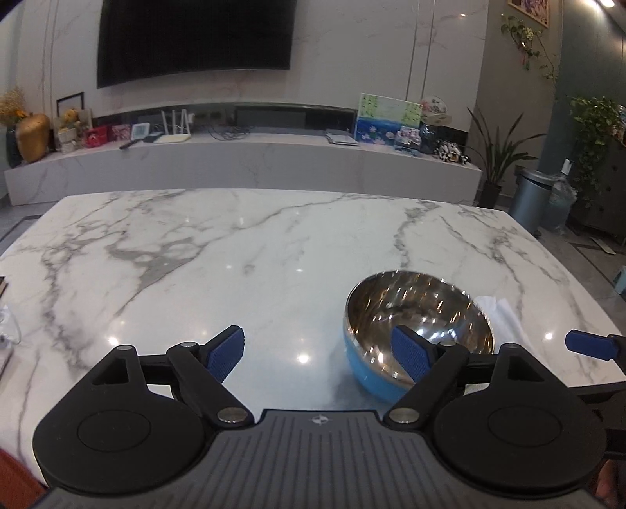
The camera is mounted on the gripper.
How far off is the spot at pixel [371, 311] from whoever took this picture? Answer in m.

About 0.250 m.

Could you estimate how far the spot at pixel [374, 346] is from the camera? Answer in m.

Roughly 0.236 m from the viewpoint.

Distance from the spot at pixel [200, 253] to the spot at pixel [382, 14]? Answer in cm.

~167.6 cm

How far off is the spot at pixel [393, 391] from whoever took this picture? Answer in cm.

17.8 cm.

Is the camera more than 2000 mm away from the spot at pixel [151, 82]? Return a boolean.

False

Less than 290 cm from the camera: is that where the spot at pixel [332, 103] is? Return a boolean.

True

